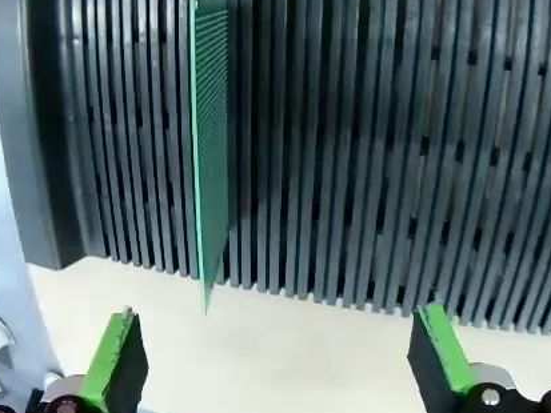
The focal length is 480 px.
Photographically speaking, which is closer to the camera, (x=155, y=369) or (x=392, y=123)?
(x=392, y=123)

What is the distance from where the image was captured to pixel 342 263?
24.8cm

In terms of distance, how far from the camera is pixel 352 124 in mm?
216

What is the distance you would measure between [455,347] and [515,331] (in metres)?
0.14

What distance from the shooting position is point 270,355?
1.002 feet

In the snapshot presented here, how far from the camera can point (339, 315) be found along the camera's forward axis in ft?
0.89

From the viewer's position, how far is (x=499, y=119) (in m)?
0.20

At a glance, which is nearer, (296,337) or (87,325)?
(296,337)

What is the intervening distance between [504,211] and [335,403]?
0.580ft

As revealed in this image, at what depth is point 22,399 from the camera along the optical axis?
2.09 metres

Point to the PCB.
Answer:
(211, 137)

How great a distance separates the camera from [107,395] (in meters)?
0.11

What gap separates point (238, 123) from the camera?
0.752 ft

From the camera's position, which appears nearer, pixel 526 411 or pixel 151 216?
pixel 526 411

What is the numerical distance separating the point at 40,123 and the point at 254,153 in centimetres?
11.8

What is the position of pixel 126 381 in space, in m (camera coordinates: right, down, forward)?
(-0.043, 0.051, 0.129)

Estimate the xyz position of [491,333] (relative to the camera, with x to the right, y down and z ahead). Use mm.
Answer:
(118, 71, 242)

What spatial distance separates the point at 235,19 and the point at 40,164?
0.440ft
